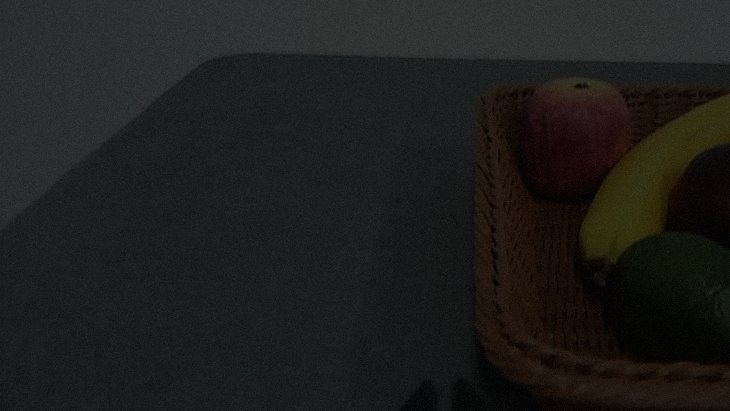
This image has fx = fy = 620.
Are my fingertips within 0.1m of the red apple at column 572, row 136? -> no
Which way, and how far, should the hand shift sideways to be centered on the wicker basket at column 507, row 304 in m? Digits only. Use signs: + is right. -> 0.022
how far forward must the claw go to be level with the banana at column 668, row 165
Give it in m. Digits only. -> 0.248
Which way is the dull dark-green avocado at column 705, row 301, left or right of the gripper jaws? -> right
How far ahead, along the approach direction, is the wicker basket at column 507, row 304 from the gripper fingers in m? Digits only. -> 0.109
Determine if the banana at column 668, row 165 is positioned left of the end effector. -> no
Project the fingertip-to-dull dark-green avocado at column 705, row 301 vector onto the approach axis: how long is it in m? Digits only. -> 0.126
